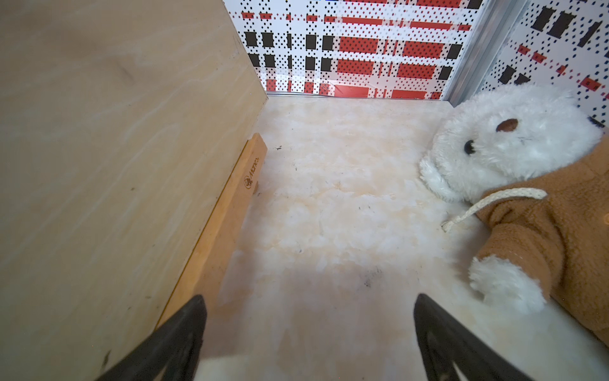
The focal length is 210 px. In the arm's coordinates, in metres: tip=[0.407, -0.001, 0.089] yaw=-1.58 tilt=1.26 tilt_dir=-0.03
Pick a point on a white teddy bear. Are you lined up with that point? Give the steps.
White teddy bear: at (512, 156)
Where the gripper would land if lowered vertically: (302, 350)
Error right in the image ~ 0.166 m
Error up in the image ~ 0.108 m
Image right, in the arm's axes = (cos(yaw), sin(yaw)) = (cos(-1.58), sin(-1.58)) = (-0.009, -1.000)
Image up, in the arm's axes = (-sin(yaw), cos(yaw)) = (1.000, -0.009)
Move = error right * image right + error up * image up = 0.166 * (-0.009, -1.000) + 0.108 * (1.000, -0.009) = (0.107, -0.167) m
Target = tip + move = (0.407, -0.001) + (0.107, -0.167) = (0.514, -0.168) m
Length of the move = sqrt(0.107**2 + (-0.167)**2) = 0.198 m
Lined up (within 0.02 m)? 0.198 >= 0.02, so no
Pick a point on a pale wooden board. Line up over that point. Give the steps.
Pale wooden board: at (134, 98)
Where the gripper would land if lowered vertically: (302, 350)
Error right in the image ~ -0.098 m
Error up in the image ~ 0.082 m
Image right, in the arm's axes = (cos(yaw), sin(yaw)) = (cos(-1.58), sin(-1.58)) = (-0.009, -1.000)
Image up, in the arm's axes = (-sin(yaw), cos(yaw)) = (1.000, -0.009)
Move = error right * image right + error up * image up = -0.098 * (-0.009, -1.000) + 0.082 * (1.000, -0.009) = (0.083, 0.097) m
Target = tip + move = (0.407, -0.001) + (0.083, 0.097) = (0.490, 0.096) m
Length of the move = sqrt(0.083**2 + 0.097**2) = 0.128 m
Lined up to begin with (within 0.02 m)? 0.128 >= 0.02, so no
